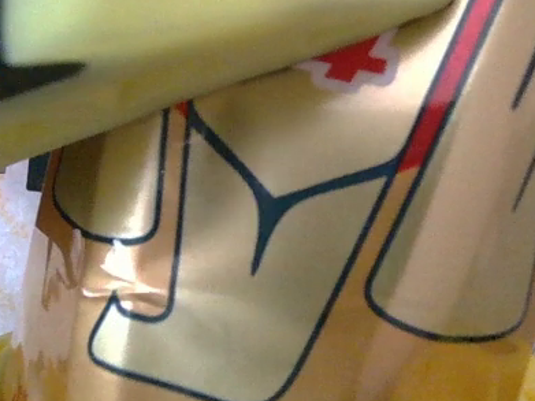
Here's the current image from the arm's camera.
1. How distant is the bottle near (357, 248) from the gripper fingertips? Measure in inches. Roughly is fine. Just the number.
2
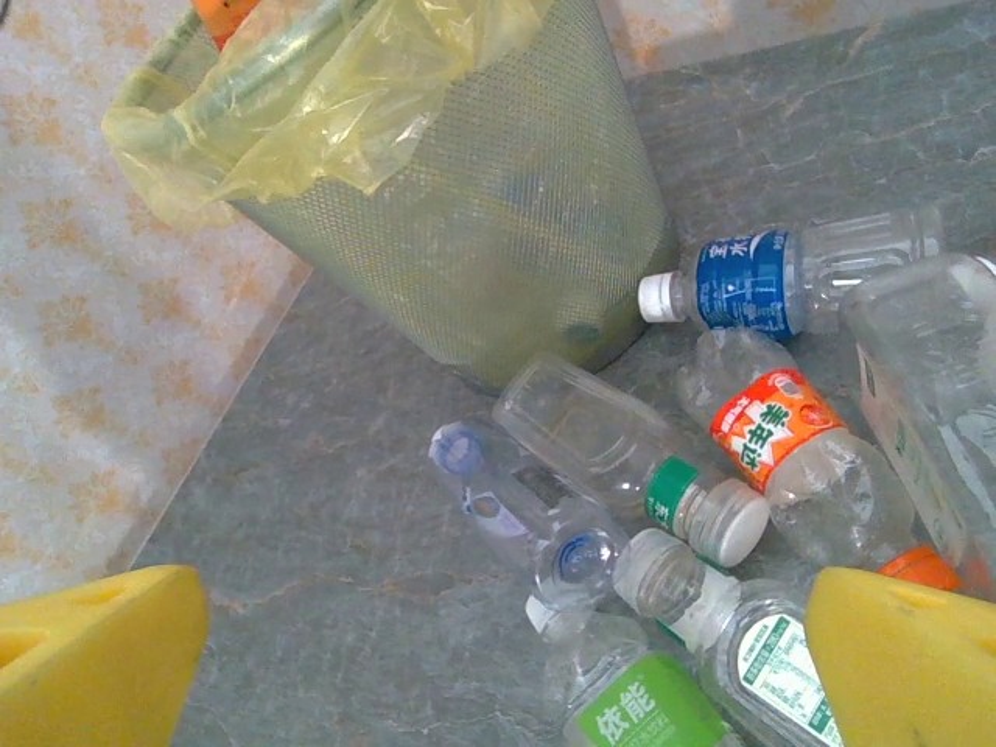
2. How distant is the bin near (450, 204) from the gripper fingertips? Measure in inches. Roughly is fine. Just the number.
9
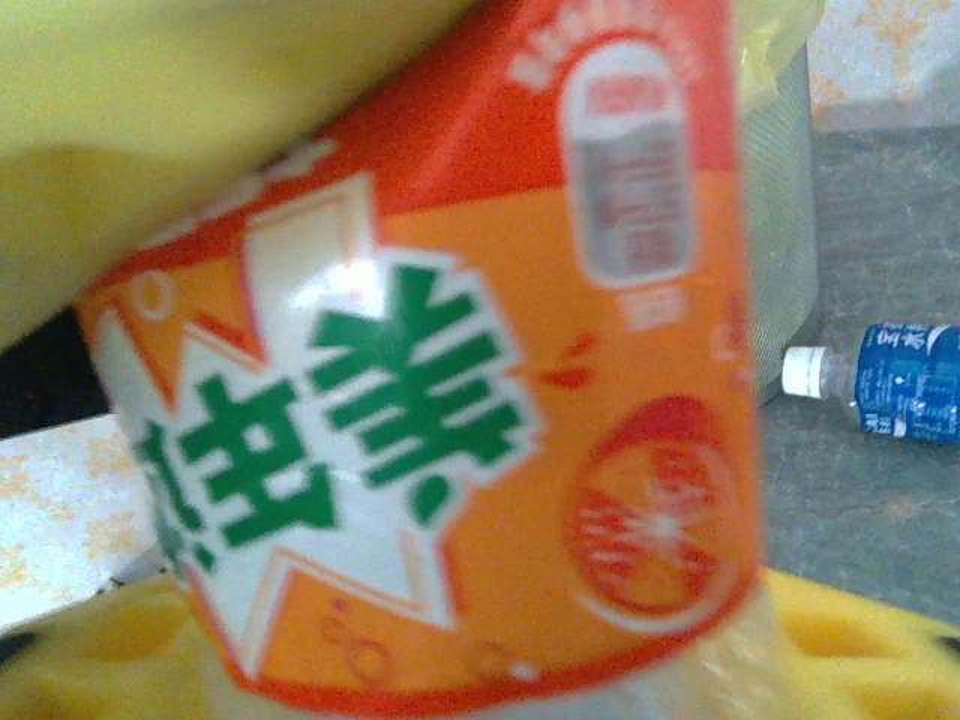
3. How distant is the orange-labelled bottle near (450, 420) from the gripper fingertips? Measure in inches. Roughly is fine. Just the number.
2
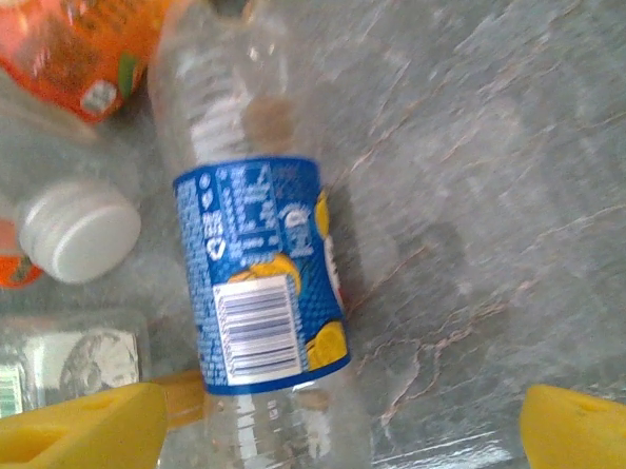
4. How distant is the blue label near (263, 274) from the gripper fingertips? Measure in inches. Roughly is fine. Just the number.
2
